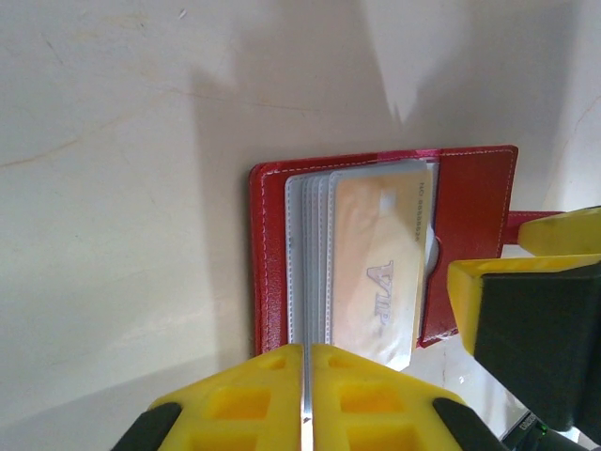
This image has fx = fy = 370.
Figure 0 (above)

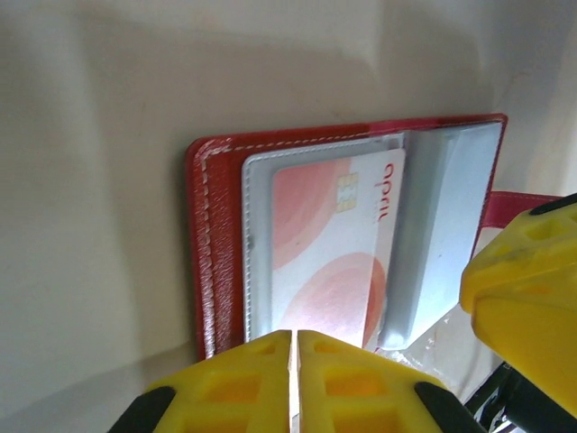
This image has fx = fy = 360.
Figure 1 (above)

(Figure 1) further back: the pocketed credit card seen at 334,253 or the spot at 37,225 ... The pocketed credit card seen at 334,253
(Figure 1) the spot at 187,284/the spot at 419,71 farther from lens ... The spot at 419,71
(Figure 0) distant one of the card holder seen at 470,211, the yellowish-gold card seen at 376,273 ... The card holder
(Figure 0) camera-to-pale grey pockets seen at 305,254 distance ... 121mm
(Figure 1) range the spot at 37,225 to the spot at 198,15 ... 49mm
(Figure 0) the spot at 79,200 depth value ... 86mm
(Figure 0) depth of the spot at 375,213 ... 130mm
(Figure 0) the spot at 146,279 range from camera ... 99mm
